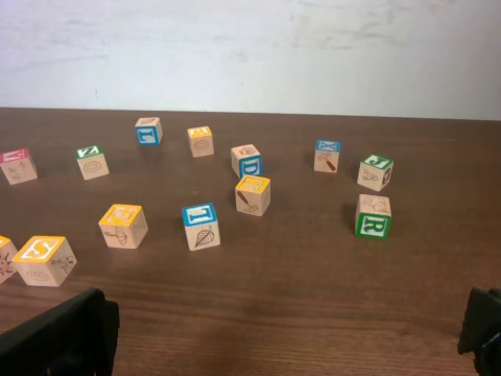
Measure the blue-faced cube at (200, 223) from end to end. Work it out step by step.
Actual span ≈ 4.1 cm
Edges: (197, 204), (205, 246)
Span in pixels = sqrt((205 - 197)^2 + (246 - 204)^2) = 43 px
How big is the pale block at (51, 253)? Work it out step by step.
Actual span ≈ 4.8 cm
Edges: (26, 283), (65, 238)
Span in pixels = sqrt((65 - 26)^2 + (283 - 238)^2) = 60 px
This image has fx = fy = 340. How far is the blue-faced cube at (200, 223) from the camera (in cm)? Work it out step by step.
Depth = focal length * actual span / span in pixels = 340 * 4.1 / 43 = 32.4 cm
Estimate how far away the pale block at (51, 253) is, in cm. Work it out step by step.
Depth = focal length * actual span / span in pixels = 340 * 4.8 / 60 = 27.2 cm
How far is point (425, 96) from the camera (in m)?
0.57
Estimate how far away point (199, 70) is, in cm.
57.4
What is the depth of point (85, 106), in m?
0.62
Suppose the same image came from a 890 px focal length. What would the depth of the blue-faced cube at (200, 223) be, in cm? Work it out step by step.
Depth = focal length * actual span / span in pixels = 890 * 4.1 / 43 = 84.9 cm
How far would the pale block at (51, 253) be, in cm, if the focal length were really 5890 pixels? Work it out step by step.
Depth = focal length * actual span / span in pixels = 5890 * 4.8 / 60 = 471.2 cm
